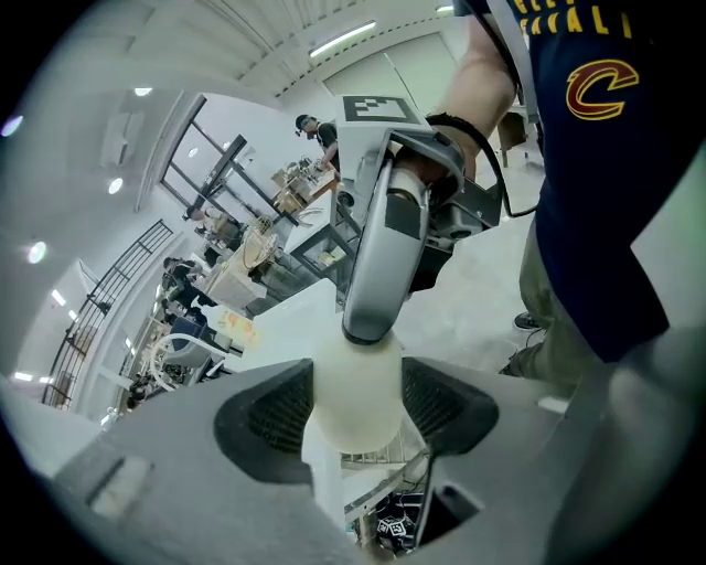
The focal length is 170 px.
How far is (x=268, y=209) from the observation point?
4.621 m

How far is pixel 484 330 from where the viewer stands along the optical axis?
2.651 ft

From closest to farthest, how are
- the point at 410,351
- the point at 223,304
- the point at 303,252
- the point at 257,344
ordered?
the point at 257,344 → the point at 410,351 → the point at 303,252 → the point at 223,304

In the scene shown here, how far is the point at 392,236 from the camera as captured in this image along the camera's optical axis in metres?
0.077

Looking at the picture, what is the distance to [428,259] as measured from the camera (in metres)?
0.150

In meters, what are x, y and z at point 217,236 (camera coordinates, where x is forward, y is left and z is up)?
(4.407, 4.444, 1.350)

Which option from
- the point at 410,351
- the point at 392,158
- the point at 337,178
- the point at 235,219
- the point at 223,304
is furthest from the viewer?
the point at 235,219

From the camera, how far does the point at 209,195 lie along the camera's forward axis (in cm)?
389.6

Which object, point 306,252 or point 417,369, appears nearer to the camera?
point 417,369

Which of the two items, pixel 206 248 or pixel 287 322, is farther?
pixel 206 248

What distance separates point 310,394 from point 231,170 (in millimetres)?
5963

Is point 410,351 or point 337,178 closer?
point 410,351

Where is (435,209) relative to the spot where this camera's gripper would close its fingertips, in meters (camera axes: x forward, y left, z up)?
(0.013, -0.058, 0.110)

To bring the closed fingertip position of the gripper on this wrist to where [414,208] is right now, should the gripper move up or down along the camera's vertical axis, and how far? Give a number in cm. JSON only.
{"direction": "up", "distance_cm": 8.9}

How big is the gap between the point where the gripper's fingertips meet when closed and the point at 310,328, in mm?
449

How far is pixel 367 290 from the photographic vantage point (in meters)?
0.084

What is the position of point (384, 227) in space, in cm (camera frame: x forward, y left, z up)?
(7.6, -1.4, 2.4)

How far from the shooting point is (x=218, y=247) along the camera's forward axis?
4.614 m

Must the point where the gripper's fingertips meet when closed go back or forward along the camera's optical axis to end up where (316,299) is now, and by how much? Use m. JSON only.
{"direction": "forward", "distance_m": 0.458}

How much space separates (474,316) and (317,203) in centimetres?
154.1

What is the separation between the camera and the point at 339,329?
0.097 metres

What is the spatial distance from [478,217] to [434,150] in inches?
2.43

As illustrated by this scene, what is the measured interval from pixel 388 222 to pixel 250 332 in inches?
27.48

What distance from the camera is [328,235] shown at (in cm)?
111.5

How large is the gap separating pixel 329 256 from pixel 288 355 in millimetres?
963

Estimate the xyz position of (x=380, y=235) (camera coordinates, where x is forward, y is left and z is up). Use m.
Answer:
(0.077, -0.012, 0.020)

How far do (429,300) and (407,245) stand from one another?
1.178m
